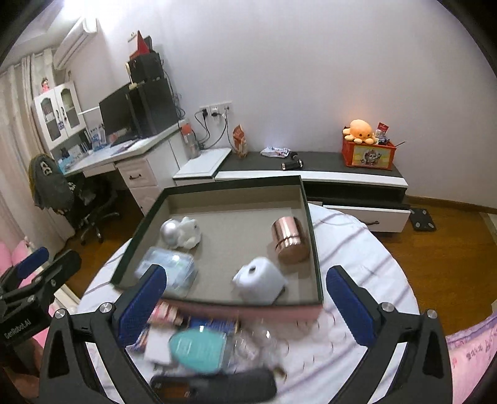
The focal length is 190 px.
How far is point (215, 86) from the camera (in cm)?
109.3
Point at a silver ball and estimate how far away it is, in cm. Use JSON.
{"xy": [170, 231], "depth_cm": 29.7}
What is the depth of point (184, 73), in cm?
104.9
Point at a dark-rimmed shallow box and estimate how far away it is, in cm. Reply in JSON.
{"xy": [222, 228], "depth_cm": 34.3}
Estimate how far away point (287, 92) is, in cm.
102.2
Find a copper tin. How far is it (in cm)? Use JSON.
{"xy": [289, 239], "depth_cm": 24.6}
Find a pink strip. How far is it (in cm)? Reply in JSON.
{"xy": [248, 311], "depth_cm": 18.3}
